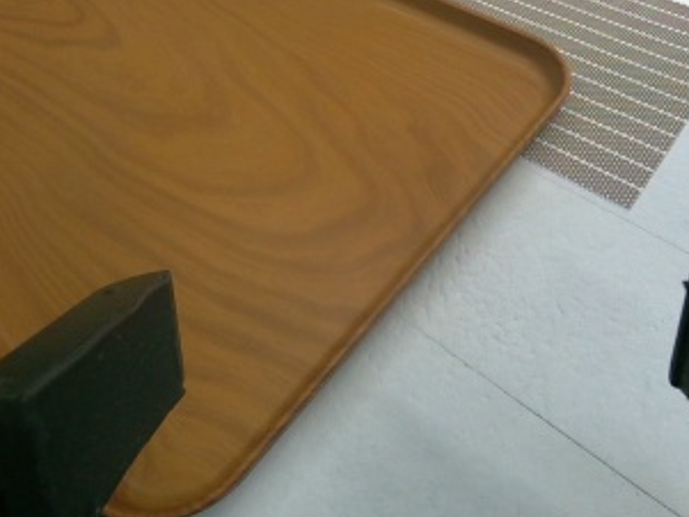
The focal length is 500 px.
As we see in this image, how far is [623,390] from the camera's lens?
0.165m

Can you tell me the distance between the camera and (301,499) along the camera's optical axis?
0.159 meters

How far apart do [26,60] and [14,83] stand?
1.8cm

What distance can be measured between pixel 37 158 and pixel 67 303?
3.40 inches

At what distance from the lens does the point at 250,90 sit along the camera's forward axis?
25.4 centimetres

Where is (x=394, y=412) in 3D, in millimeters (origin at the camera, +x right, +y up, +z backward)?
(18, -53, -169)

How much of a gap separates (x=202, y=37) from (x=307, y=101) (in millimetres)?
83

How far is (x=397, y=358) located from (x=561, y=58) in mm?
165

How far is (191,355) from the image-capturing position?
18.4cm

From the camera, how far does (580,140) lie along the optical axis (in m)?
0.221

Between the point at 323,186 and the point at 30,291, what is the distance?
12.5 centimetres

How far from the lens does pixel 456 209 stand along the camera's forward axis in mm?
206

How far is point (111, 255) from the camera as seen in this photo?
8.33 inches

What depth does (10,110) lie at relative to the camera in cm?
26.5

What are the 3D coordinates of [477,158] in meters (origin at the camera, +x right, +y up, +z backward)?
(0.059, 0.044, -0.217)

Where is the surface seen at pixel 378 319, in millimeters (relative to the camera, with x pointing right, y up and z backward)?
(13, -23, -186)

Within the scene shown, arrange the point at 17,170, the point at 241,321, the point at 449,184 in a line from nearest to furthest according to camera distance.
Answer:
1. the point at 241,321
2. the point at 449,184
3. the point at 17,170

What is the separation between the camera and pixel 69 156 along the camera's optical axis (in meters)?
0.243

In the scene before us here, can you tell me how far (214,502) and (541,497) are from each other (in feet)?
0.334

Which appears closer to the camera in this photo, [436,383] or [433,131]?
[436,383]

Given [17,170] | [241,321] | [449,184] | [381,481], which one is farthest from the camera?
[17,170]

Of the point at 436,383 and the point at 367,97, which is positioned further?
the point at 367,97
